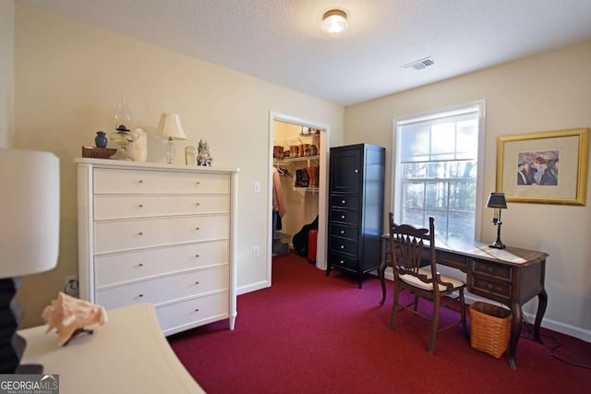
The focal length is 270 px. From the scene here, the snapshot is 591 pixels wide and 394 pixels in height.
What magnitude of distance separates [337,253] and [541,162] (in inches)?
89.6

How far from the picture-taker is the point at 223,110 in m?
2.79

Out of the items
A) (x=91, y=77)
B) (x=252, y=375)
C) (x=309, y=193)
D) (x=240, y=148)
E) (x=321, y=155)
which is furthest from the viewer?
(x=309, y=193)

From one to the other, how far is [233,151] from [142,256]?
1.42m

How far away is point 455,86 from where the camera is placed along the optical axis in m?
2.93

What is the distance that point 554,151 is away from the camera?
7.62 ft

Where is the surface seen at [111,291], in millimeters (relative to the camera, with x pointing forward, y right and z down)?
(1764, -1221, 624)

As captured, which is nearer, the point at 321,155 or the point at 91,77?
the point at 91,77

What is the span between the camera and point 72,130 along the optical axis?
2.02m

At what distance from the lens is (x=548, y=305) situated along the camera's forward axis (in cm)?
239

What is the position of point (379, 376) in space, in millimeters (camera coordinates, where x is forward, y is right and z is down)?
(1768, 555, 1190)

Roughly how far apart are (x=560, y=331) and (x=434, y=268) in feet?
4.61

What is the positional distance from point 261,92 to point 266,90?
7 centimetres

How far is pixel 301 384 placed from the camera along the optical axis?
1.68 m

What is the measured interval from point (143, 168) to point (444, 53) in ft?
8.88

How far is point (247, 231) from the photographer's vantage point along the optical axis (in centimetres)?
306

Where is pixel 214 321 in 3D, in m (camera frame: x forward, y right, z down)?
(2.25, -0.68, 1.05)

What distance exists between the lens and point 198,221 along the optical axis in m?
2.09

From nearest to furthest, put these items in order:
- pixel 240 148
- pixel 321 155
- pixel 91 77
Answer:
pixel 91 77 → pixel 240 148 → pixel 321 155

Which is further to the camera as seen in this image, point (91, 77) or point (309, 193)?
point (309, 193)

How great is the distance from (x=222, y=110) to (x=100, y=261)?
5.82 ft

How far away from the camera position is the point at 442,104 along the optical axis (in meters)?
3.04

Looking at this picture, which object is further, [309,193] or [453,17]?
[309,193]
